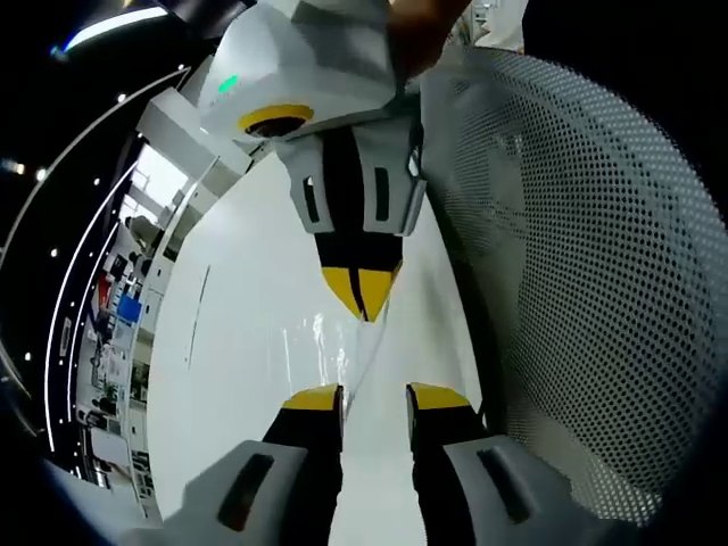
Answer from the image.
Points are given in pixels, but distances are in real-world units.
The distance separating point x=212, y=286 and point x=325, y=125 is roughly 55.8 centimeters.
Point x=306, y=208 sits 14.0 centimeters from the camera.
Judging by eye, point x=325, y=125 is 10.0 centimeters from the camera.
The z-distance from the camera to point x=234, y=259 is 48.6 centimeters.
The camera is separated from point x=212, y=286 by 50.4 centimeters.
